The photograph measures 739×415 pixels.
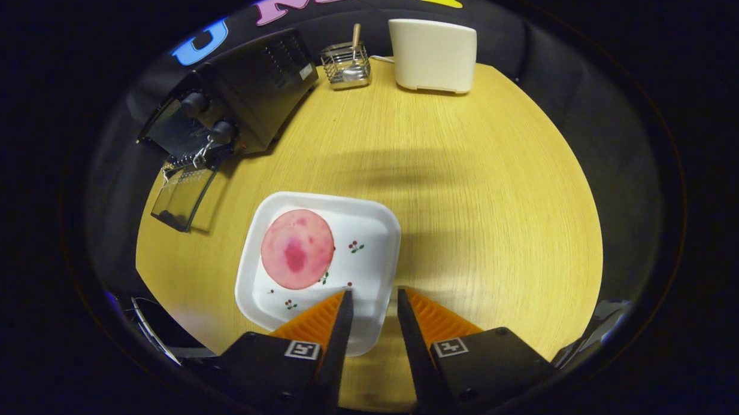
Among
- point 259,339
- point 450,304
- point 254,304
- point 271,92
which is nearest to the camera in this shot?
point 259,339

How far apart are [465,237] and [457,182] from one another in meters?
0.07

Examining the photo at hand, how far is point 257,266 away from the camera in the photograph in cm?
18.0

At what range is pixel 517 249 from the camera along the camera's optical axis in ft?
0.46

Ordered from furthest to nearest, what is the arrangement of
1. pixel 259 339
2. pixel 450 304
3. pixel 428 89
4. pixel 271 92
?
pixel 428 89 > pixel 271 92 > pixel 450 304 > pixel 259 339

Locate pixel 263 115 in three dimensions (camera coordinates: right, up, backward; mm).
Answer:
(-144, 144, -210)

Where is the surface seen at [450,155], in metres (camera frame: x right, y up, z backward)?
(0.089, 0.067, -0.199)

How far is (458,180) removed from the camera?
0.18m

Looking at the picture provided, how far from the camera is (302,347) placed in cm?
6.2

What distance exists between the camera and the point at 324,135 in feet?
0.82

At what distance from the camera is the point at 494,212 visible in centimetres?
16.2

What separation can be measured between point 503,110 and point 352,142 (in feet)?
0.83

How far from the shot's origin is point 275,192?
0.22 m

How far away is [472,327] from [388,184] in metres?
0.16

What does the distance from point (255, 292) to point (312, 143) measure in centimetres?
22.5

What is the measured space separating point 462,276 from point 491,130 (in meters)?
0.21

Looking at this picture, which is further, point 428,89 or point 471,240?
point 428,89

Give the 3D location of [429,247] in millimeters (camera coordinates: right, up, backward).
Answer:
(52, -40, -161)

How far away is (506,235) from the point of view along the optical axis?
15.0cm

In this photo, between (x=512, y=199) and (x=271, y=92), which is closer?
(x=512, y=199)

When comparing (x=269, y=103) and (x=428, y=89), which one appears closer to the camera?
(x=269, y=103)

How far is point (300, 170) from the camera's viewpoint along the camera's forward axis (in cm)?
23.0

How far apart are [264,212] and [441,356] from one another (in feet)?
0.69
